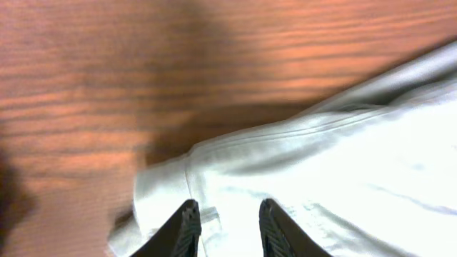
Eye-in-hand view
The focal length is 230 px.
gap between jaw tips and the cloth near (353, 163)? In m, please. 0.144
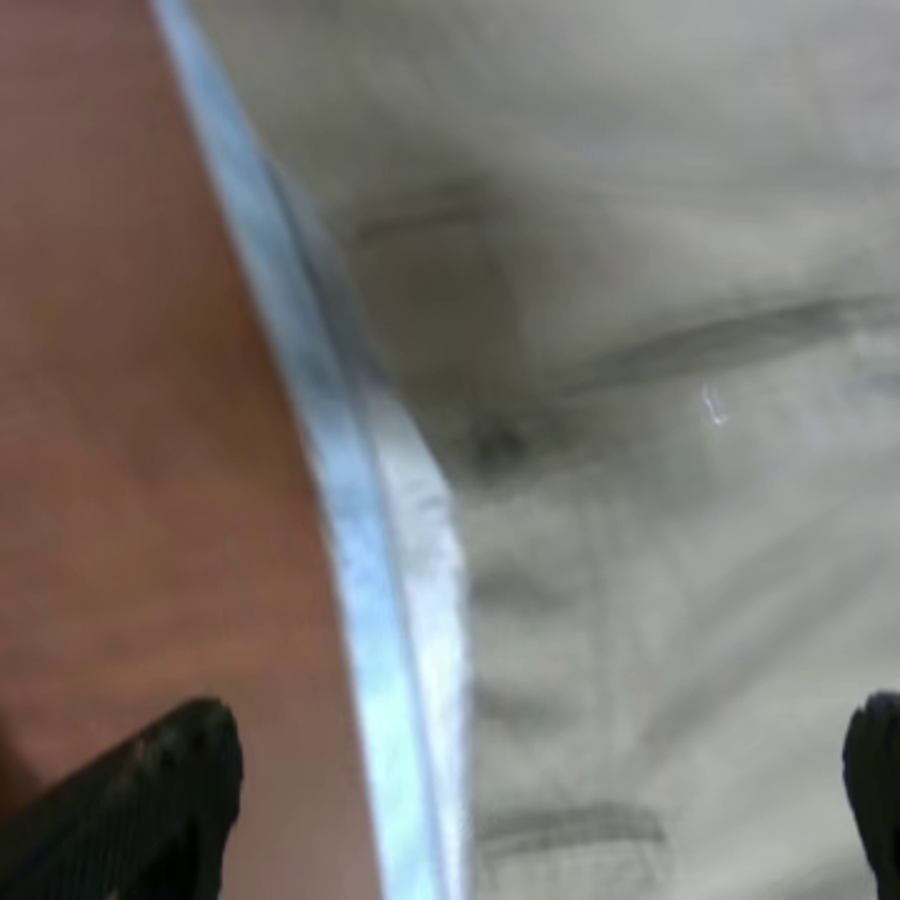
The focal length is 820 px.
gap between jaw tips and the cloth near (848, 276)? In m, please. 0.211
